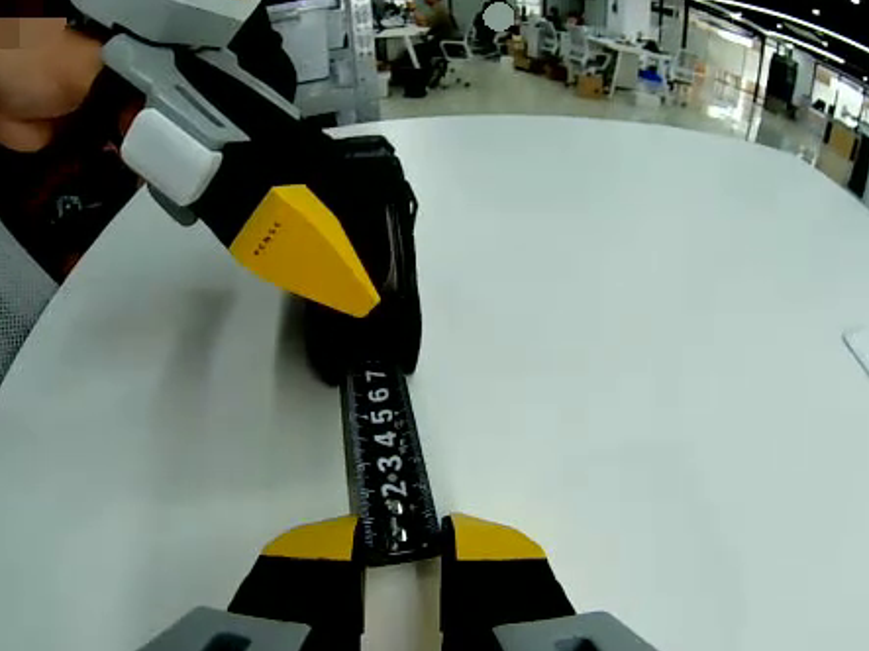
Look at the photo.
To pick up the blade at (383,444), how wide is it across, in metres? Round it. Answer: Approximately 0.02 m
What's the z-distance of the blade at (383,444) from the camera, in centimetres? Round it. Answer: Approximately 13 cm
